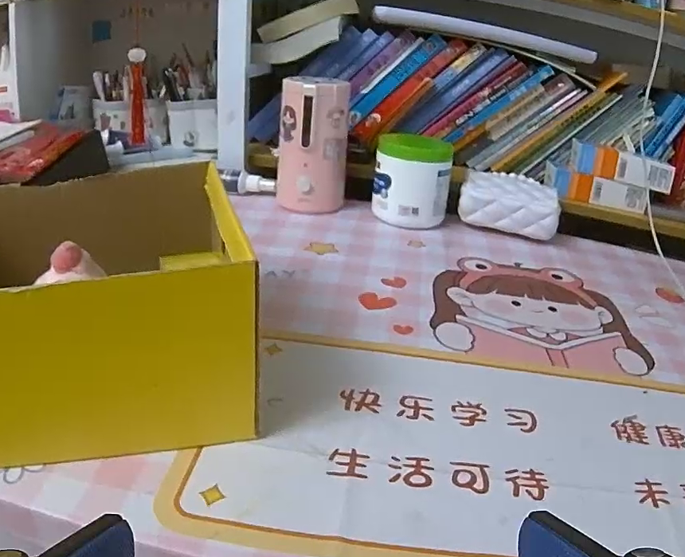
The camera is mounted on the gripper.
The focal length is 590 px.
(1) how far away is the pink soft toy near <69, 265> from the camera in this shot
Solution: Roughly 37.0 cm.
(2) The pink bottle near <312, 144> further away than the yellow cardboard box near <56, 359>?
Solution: Yes
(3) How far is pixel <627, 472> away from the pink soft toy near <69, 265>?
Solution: My estimate is 39.6 cm.
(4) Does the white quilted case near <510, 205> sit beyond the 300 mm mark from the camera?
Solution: Yes
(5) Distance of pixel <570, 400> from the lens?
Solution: Roughly 41.6 cm from the viewpoint.
